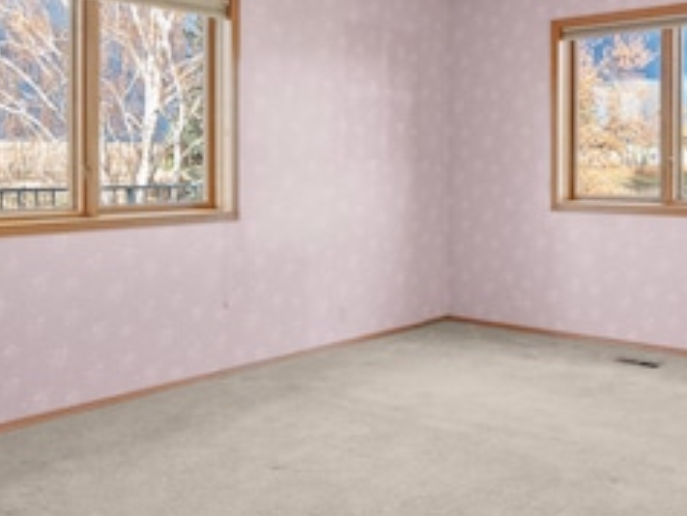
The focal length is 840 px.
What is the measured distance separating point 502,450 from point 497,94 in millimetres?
3119

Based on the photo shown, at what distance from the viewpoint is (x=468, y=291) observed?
248 inches

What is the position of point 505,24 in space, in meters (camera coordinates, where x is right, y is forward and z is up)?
(1.18, 5.82, 1.69)

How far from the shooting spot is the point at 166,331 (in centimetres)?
473

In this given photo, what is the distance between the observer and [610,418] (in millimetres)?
3908

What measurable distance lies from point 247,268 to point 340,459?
1772mm

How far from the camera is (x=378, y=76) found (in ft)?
18.7

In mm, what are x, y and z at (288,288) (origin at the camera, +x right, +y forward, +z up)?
(-297, 5313, -162)

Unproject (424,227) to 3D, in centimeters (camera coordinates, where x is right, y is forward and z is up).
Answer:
(62, 616, 24)

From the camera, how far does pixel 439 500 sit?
3105 mm

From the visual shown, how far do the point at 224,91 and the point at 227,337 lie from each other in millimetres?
1399

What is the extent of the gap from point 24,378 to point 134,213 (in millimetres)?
945

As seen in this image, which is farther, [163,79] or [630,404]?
[163,79]

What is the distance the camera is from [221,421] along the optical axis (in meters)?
4.15

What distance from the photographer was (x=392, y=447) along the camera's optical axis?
12.1 feet

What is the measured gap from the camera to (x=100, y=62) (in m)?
4.43

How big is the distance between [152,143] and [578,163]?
2833mm

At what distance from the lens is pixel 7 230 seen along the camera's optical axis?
4082 millimetres

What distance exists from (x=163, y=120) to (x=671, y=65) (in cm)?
318

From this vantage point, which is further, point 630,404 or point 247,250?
point 247,250
